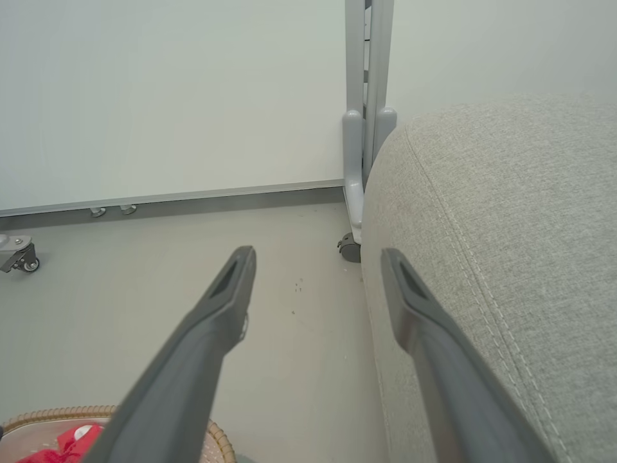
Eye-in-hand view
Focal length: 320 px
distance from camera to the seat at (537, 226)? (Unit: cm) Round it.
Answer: 20 cm.
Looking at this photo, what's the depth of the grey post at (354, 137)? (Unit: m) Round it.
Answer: 0.65 m.
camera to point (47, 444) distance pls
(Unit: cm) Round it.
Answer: 33 cm.
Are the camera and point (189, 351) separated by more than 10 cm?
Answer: No.
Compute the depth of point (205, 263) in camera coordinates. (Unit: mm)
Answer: 673 mm.
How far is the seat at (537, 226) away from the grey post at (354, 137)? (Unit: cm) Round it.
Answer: 50 cm.
